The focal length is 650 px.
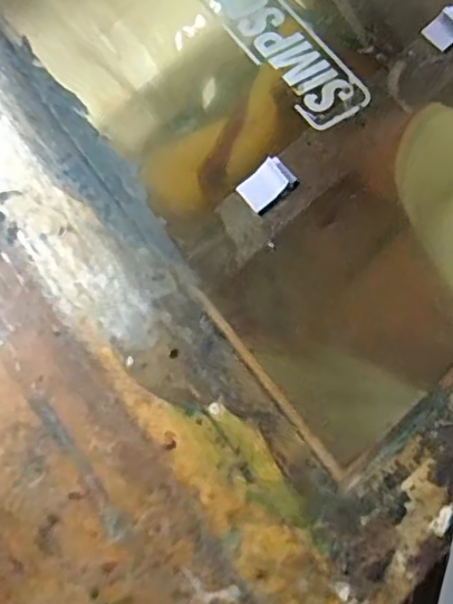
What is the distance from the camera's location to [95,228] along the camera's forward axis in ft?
1.742

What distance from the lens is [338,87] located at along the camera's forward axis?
52.2 centimetres

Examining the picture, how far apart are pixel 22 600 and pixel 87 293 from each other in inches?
7.74

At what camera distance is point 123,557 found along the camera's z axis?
19.72 inches

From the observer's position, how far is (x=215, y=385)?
1.657 feet

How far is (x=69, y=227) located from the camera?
533 mm

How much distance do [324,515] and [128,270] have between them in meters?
0.221

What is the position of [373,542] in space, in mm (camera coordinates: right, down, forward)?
(101, 153, 482)

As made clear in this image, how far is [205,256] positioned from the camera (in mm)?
517

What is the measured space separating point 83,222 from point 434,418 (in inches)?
11.93

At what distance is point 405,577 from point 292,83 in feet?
1.216

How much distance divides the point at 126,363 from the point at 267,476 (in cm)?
12.8

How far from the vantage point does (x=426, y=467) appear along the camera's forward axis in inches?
19.09

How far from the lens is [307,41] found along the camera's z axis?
20.79 inches

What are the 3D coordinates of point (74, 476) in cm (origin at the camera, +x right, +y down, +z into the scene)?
(-10.1, 11.0, 51.0)

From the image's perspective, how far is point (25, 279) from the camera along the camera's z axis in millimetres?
532

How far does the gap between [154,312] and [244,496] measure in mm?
141

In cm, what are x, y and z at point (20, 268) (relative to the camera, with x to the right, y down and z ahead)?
(-15.6, -3.2, 53.3)
